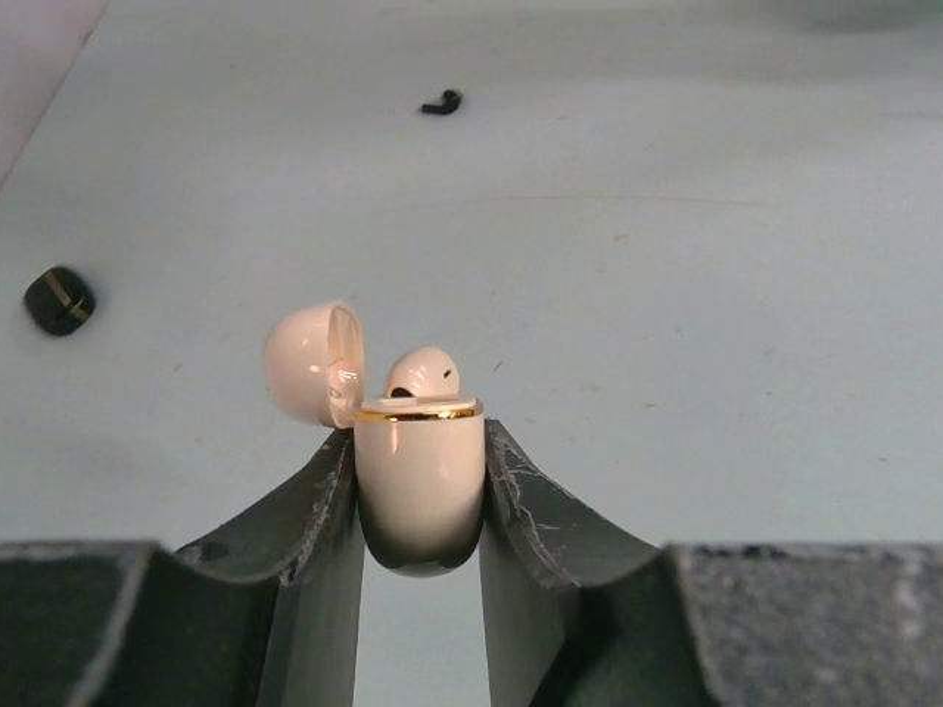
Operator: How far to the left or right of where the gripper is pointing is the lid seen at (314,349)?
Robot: I'd say 1.8 cm left.
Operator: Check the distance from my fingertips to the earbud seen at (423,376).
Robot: About 2.9 cm from the earbud seen at (423,376).
